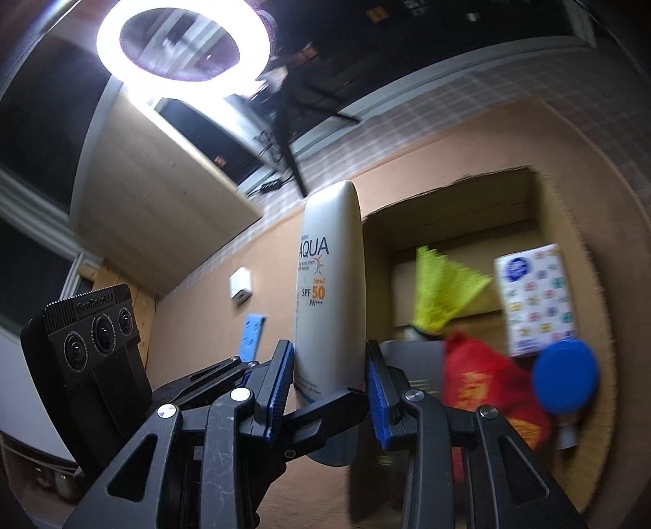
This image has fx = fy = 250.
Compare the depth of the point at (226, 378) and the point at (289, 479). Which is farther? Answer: The point at (289, 479).
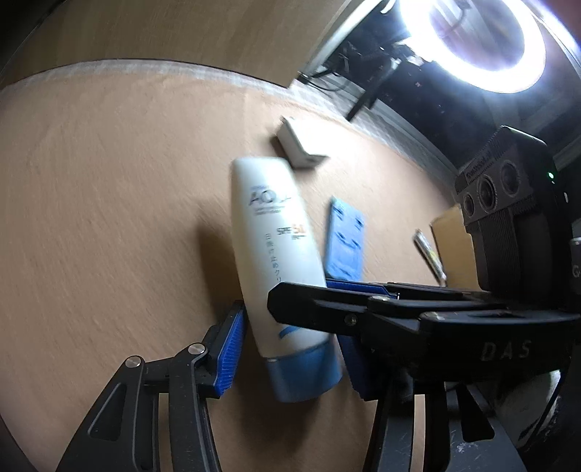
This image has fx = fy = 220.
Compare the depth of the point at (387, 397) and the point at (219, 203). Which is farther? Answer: The point at (219, 203).
